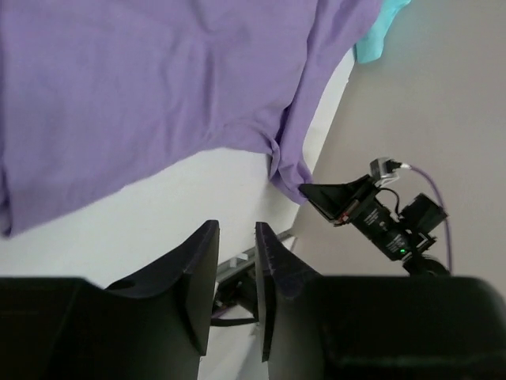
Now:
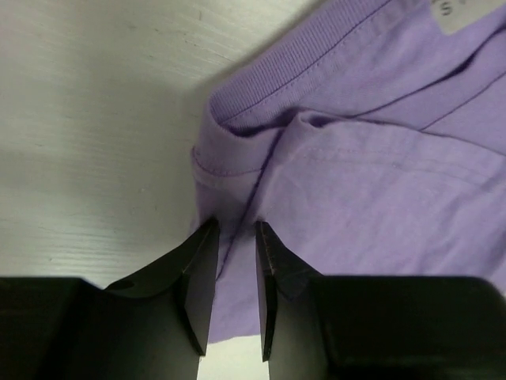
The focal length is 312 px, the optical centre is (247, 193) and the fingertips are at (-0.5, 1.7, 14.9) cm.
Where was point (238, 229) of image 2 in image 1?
out of view
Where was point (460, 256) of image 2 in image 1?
[189, 114]
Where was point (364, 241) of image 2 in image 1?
[116, 108]
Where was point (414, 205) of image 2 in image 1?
[136, 70]
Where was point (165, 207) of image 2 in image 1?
out of view
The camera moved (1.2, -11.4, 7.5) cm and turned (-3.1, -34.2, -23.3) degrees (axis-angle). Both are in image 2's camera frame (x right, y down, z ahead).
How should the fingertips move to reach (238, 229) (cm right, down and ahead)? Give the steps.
Same point in image 1: out of view, so can't triangulate
Estimated depth ≈ 15.2 cm
Right of the camera = (x − centre x) × depth ÷ focal length = (238 − 247) × 15.2 ÷ 312 = -0.4 cm
Down from the camera = (y − centre y) × depth ÷ focal length = (229 − 193) × 15.2 ÷ 312 = 1.8 cm
From the fingertips = (right, down, depth) − fingertips = (-0.4, 1.8, 15.2) − (-0.5, 1.7, 14.9) = (0.1, 0.1, 0.3) cm
If I closed now, would that point be between the fingertips? yes
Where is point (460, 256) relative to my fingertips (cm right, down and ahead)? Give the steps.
Same point in image 1: (189, 114)
Lens distortion: small
Corrected for the turn = (189, 114) rotated by (3.1, 34.2, 23.3) degrees = (426, 109)
Shift in y = 109 − 256 = -147 px
Pixels from centre = 109 − 193 = -84 px
Depth = (focal length × move down − pixels from centre × move ahead) ÷ shift = (312 × (-11.4) − (-84) × 7.5) ÷ (-147) = (-3556.8 − (-630)) ÷ (-147) = -2926.8 ÷ (-147) = 19.9 cm
Right of the camera ≈ 13.8 cm
Down from the camera ≈ 4.1 cm
From the fingertips = (right, down, depth) − fingertips = (13.8, 4.1, 19.9) − (-0.5, 1.7, 14.9) = (14.3, 2.4, 5.0) cm
If I closed now, would that point be between the fingertips? no
